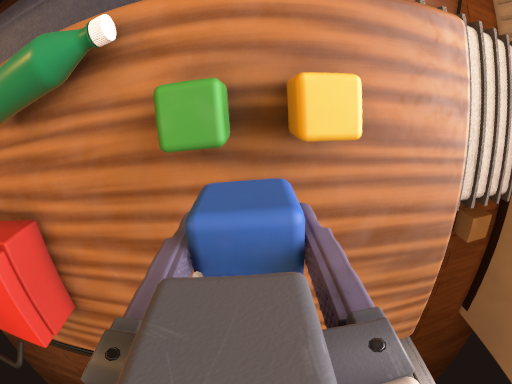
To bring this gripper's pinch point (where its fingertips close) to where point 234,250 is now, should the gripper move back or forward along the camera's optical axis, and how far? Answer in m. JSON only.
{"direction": "back", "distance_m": 0.050}

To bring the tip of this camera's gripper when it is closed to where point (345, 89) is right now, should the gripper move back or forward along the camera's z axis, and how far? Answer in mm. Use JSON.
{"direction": "forward", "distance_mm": 21}

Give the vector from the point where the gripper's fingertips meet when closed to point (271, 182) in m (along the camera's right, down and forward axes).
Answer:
(0.015, -0.023, -0.014)

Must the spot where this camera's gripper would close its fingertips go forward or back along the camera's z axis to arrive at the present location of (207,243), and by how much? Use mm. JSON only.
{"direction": "back", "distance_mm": 52}

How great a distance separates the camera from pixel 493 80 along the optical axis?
0.546 meters

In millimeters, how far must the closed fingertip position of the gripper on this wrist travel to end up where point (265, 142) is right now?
119

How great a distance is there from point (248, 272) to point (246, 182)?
58 millimetres

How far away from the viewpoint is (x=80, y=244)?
0.301 meters

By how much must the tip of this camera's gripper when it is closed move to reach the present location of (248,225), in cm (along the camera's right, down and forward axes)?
(0.2, -0.2, -5.4)

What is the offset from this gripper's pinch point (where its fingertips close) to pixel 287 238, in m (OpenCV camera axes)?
(0.020, 0.004, -0.052)

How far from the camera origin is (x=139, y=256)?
1.009ft

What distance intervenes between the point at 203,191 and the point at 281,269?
2.54 inches

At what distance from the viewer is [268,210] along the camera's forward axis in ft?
0.382

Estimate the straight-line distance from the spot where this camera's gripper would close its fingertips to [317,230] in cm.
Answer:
5.6

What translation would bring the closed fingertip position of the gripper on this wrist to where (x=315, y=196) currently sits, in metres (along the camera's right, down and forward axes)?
(0.074, -0.012, 0.117)

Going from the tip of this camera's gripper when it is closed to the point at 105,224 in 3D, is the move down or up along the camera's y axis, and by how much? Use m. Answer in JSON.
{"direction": "down", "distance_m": 0.025}

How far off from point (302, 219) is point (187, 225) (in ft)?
0.179

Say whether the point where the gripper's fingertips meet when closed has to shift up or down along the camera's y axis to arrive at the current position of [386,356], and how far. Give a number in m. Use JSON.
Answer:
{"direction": "down", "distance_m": 0.021}

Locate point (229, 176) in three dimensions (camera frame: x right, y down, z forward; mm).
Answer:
(-29, -17, 274)

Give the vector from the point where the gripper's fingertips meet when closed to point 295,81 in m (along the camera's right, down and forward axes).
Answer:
(0.038, -0.108, 0.024)
